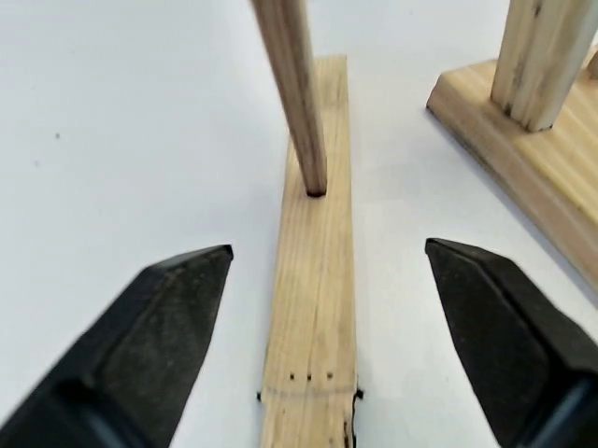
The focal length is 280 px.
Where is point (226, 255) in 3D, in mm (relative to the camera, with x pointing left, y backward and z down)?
(30, -95, 6)

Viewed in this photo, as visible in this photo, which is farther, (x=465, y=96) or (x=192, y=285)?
(x=465, y=96)

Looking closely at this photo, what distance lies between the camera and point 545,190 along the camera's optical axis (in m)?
0.152

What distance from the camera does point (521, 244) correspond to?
0.163m

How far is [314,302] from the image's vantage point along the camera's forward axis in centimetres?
12.7

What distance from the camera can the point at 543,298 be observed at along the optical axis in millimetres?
59

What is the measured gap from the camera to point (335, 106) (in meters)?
0.185

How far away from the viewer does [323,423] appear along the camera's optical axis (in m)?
0.105

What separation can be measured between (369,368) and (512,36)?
182 mm

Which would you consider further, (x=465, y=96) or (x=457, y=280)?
(x=465, y=96)

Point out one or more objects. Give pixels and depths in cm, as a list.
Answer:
- loose leg [313, 281]: 13.2 cm

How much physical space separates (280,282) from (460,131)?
15.5 cm

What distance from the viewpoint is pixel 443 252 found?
0.285 feet

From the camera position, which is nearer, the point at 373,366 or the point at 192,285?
the point at 192,285

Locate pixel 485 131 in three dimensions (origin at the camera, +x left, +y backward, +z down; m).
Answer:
(-0.103, -0.173, -0.066)

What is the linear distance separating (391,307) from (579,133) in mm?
152

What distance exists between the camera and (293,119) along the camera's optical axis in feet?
0.370
